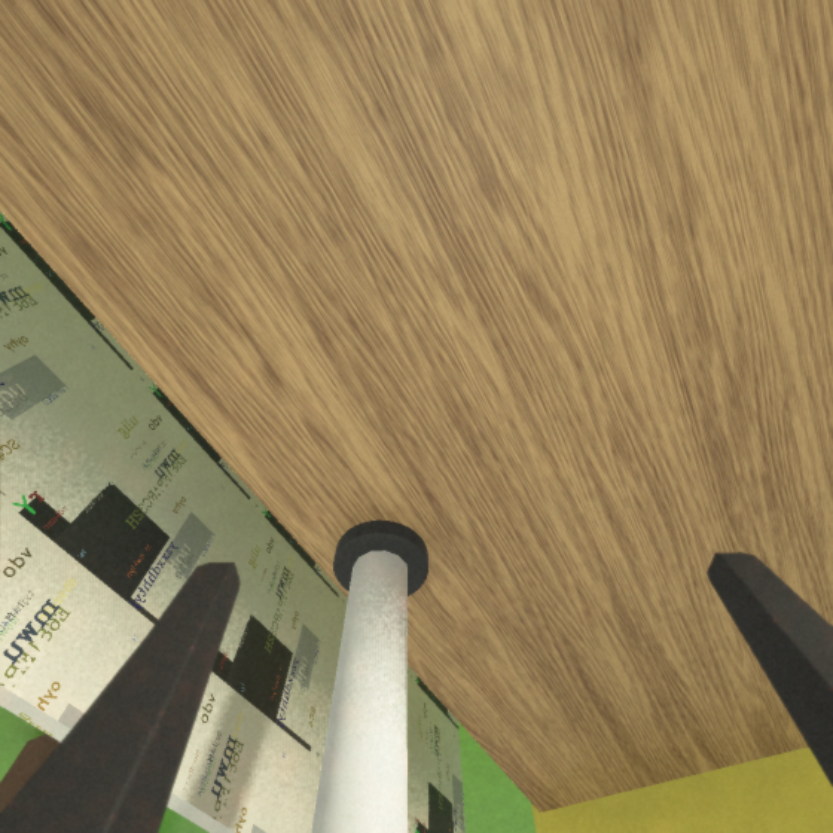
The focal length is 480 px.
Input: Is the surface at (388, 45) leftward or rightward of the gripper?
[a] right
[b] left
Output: b
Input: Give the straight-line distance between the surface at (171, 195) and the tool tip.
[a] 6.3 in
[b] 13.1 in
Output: b
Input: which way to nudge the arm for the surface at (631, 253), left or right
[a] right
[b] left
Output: a
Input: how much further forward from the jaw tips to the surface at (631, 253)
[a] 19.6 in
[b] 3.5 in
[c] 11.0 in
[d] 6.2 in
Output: c
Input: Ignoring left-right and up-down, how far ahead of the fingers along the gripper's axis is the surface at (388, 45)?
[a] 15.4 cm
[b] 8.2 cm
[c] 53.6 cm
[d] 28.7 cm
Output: d
